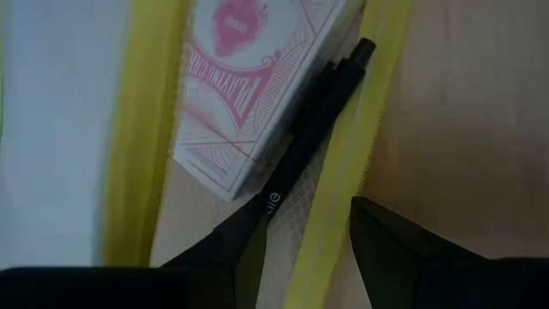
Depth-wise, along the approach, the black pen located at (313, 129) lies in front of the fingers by 0.010 m.
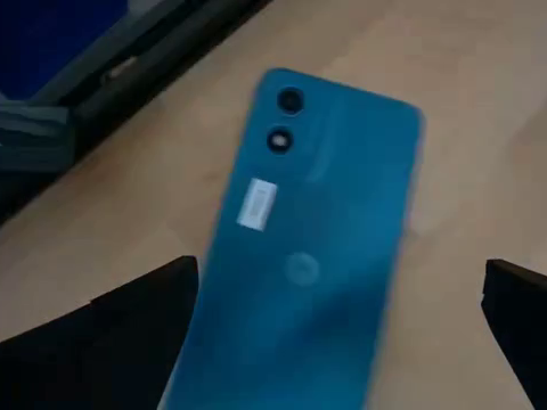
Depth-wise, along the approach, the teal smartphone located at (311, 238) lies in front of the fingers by 0.042 m.
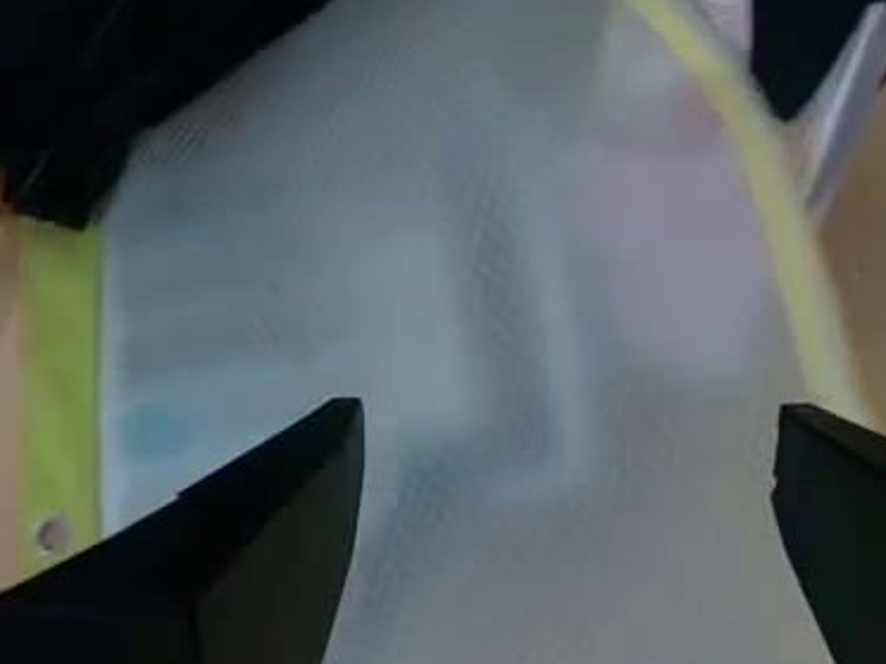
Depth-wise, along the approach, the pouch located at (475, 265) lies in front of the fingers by 0.140 m.
